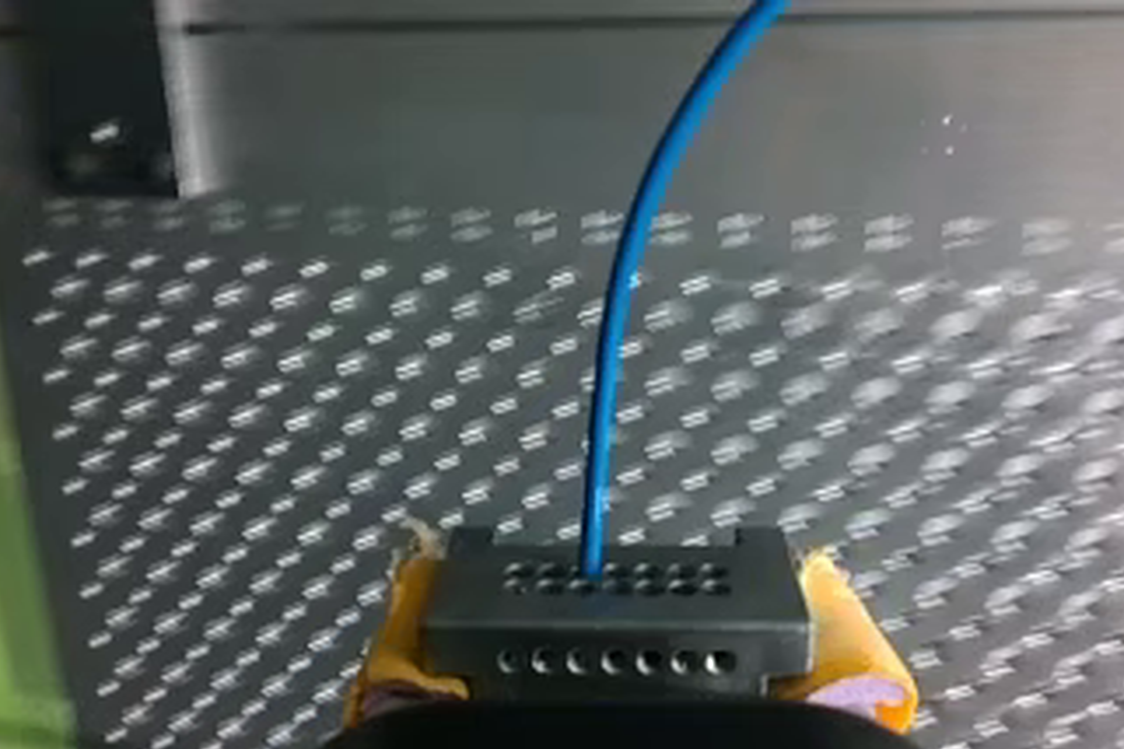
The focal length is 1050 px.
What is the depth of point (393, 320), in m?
0.33
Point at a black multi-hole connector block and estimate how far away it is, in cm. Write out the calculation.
Position in the image: (691, 621)
Endpoints: (425, 614), (807, 614)
Size in pixels = 807 - 425 = 382 px
True size ≈ 4.1 cm
Distance from the camera = focal length · true size / size in pixels = 1050 · 4.1 / 382 = 11.3 cm
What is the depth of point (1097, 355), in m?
0.28
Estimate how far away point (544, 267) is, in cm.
31.2
